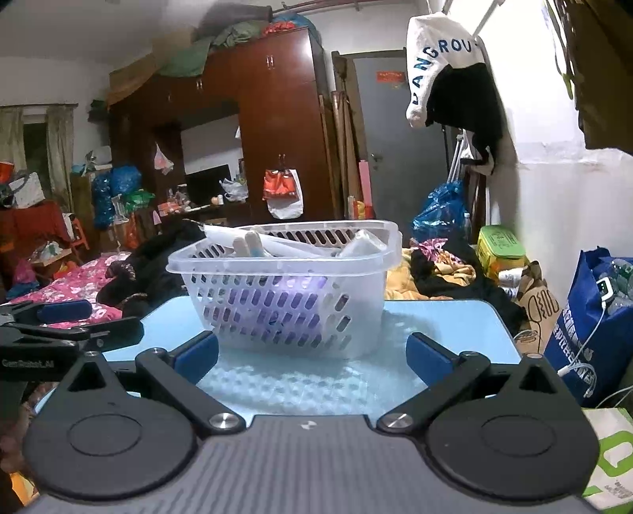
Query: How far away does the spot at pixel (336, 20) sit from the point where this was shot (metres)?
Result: about 2.295 metres
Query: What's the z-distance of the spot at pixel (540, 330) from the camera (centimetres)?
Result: about 74.4 centimetres
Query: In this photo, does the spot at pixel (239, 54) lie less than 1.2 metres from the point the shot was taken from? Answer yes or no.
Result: no
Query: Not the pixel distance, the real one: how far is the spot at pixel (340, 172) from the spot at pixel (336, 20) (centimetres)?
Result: about 173.4 centimetres
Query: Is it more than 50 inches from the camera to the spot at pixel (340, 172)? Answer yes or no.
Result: yes
